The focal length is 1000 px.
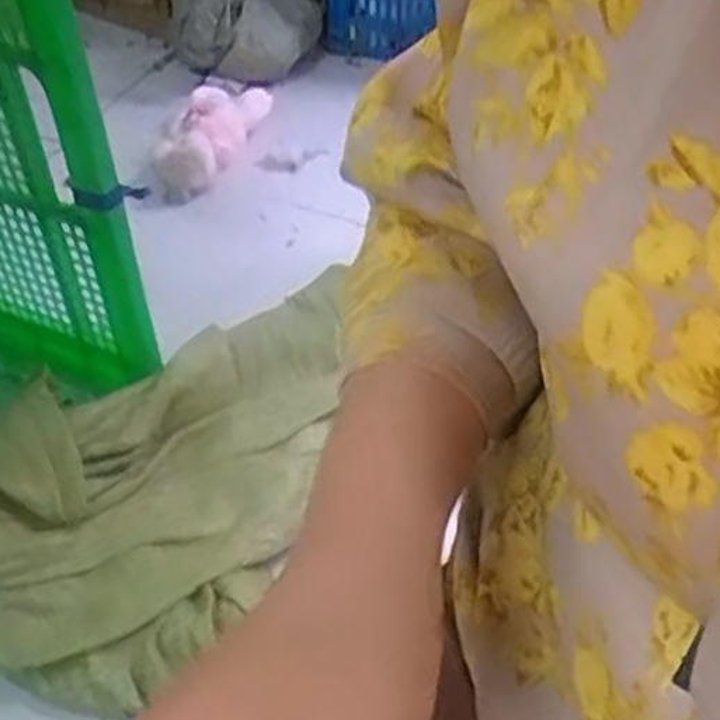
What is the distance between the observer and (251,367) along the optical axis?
1.141m

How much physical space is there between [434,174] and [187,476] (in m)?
0.747

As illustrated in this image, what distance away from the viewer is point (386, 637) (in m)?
0.266

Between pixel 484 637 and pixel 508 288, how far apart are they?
12.1cm

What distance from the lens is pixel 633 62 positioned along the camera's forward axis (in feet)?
0.751

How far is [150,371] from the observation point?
1150mm

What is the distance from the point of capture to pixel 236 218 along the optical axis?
1391 millimetres

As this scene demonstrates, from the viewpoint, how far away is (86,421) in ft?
3.452

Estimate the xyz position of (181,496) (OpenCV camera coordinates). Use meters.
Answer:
(-0.182, 0.138, 1.024)

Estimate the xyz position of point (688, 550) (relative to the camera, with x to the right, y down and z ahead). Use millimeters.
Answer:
(75, 43, 230)

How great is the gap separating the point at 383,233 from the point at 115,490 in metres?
0.723

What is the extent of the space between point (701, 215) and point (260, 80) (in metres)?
1.438

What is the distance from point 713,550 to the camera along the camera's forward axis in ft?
0.731

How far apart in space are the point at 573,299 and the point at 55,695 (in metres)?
0.808

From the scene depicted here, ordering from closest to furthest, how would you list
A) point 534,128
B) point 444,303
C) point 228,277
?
point 534,128, point 444,303, point 228,277

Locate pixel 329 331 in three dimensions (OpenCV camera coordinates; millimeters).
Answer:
(-36, -33, 1166)

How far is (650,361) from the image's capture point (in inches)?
8.86

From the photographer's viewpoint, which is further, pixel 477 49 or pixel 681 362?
pixel 477 49

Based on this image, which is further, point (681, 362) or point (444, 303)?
point (444, 303)

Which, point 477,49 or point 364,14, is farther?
point 364,14

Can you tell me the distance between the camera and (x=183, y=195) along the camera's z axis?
141.2 centimetres

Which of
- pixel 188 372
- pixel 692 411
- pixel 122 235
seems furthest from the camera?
pixel 188 372

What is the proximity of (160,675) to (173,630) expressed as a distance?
4.0 centimetres
